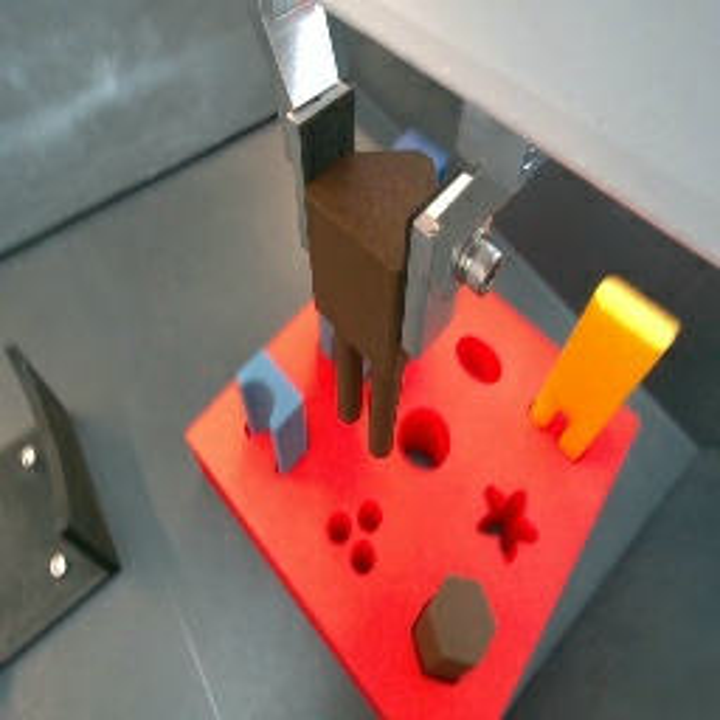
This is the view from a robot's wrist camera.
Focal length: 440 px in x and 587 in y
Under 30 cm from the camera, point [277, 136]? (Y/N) N
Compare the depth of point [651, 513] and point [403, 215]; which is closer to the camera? For point [651, 513] versus point [403, 215], closer to the camera is point [403, 215].
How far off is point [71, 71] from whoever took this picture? From where the picture was taken, point [71, 71] is about 44.0 cm away.
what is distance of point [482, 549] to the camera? The estimated depth of point [482, 549] from the camera is 27.4 cm.
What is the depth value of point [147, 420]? Seen from the camera, point [147, 420] lies at a depth of 36.1 cm.
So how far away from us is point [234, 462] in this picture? In camera coordinates, point [234, 462] has a depth of 29.5 cm.
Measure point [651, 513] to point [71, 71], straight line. In the real scene, point [651, 513] and point [71, 71] are separated by 61.0 cm, point to point.
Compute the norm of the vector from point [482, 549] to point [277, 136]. The direct distance between point [482, 549] and point [277, 136] works out to 41.5 cm.
